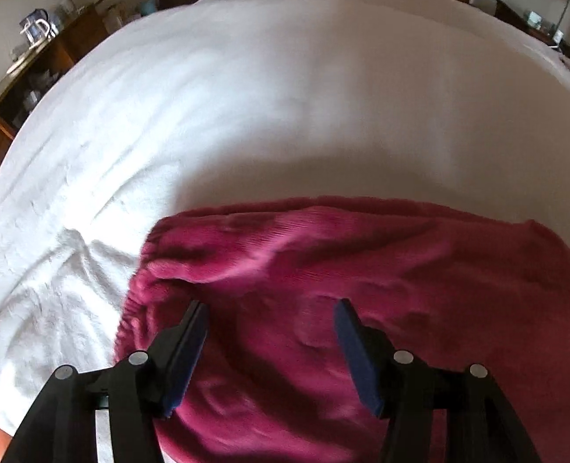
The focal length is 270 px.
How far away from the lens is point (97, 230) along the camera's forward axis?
0.292m

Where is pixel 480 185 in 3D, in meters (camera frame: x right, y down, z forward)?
(0.214, -0.050, 0.239)

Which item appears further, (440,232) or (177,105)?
(177,105)

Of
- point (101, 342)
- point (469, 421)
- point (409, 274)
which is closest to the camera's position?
point (469, 421)

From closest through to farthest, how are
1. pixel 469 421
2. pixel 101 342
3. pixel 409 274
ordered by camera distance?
pixel 469 421
pixel 409 274
pixel 101 342

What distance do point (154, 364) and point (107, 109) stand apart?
0.403 metres

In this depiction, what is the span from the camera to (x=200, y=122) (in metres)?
0.285

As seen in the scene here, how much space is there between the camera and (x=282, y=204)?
0.233 meters

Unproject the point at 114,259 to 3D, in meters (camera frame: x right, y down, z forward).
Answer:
(-0.201, 0.032, 0.276)

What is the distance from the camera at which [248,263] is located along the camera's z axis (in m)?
0.194

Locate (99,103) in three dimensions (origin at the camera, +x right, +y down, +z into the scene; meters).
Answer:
(-0.293, -0.208, 0.325)

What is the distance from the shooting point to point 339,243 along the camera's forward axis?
0.194 meters

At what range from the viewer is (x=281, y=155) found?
0.271 meters

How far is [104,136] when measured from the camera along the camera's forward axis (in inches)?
12.07

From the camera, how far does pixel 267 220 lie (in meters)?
0.196

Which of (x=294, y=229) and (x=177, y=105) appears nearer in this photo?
(x=294, y=229)

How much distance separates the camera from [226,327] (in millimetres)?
191

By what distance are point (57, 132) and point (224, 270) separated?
435 millimetres

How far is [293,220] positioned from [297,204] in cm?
3.8

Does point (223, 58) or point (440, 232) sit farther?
point (223, 58)

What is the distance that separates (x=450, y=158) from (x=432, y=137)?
31mm

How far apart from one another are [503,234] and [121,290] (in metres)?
0.401

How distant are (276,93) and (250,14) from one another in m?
0.208
